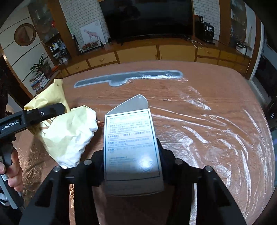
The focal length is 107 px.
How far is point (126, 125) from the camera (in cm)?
9.3
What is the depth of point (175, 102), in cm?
15.5
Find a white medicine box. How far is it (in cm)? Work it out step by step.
Position in the image: (130, 143)
Edges: (103, 148), (157, 143)
Apparent size = √((157 − 103)² + (148 − 143)²) = 54 px
True size ≈ 4.4 cm
Distance = focal length × true size ÷ apparent size = 107 × 4.4 ÷ 54 = 8.7 cm
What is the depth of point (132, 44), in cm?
122.9
